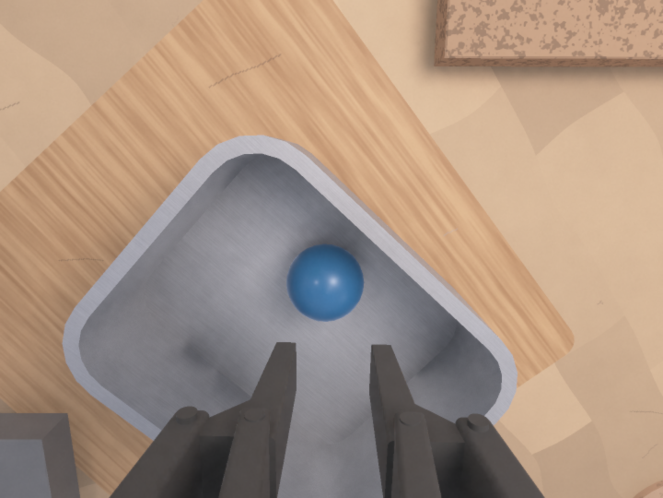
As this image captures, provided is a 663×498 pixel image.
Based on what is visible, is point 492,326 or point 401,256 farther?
point 492,326

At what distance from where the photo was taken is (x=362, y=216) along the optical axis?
16.2cm

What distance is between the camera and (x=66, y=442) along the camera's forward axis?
255 mm

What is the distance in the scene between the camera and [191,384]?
0.221 metres

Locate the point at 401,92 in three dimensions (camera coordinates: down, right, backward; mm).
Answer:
(-81, 36, -216)

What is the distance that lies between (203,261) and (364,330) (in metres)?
0.099

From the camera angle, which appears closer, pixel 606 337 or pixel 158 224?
pixel 158 224

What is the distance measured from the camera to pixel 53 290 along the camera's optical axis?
0.238 metres

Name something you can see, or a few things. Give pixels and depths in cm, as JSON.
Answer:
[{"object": "block", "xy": [37, 456], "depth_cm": 23.4}, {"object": "ball", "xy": [325, 282], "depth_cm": 19.5}, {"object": "bin", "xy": [245, 307], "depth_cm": 23.9}]

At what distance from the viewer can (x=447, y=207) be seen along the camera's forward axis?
230mm

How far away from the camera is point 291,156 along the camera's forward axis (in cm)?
15.7

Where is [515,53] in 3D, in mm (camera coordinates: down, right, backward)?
(-90, 85, -193)

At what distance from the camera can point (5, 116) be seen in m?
0.216

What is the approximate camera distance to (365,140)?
22.1 cm

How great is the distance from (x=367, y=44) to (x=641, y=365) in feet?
0.813

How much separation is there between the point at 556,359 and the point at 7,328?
32.6 cm

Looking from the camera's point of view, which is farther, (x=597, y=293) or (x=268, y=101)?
(x=597, y=293)

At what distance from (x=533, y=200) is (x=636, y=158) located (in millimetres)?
58
